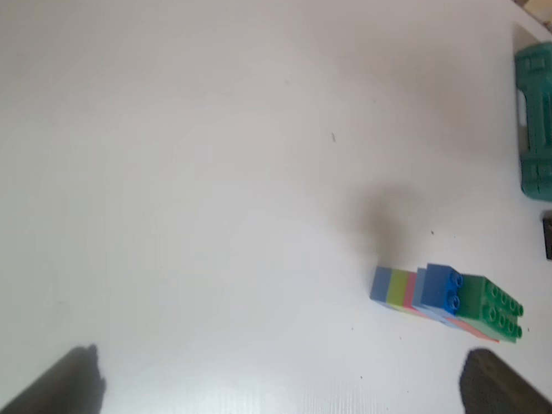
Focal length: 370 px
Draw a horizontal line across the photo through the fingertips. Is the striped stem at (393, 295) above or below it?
The striped stem at (393, 295) appears above the fingertips in the photo.
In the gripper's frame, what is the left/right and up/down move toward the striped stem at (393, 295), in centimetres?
Aligning the claw with the striped stem at (393, 295) in the gripper frame takes 10.5 centimetres to the right and 18.0 centimetres down.
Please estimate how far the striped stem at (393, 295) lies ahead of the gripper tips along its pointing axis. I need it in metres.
Counting only the direction the gripper points, the striped stem at (393, 295) is ahead of the jaw tips by 0.195 metres.
